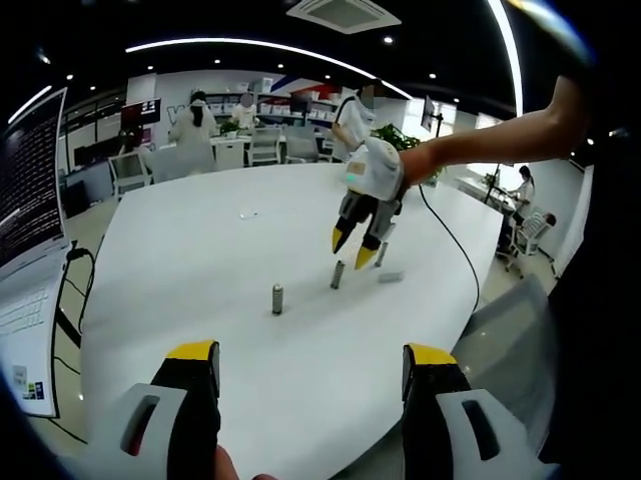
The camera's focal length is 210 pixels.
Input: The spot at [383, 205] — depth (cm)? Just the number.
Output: 29
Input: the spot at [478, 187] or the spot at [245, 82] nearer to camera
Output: spot at [478, 187]
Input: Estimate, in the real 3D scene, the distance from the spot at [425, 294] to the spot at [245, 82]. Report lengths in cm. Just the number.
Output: 616
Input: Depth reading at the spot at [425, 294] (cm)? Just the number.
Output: 39
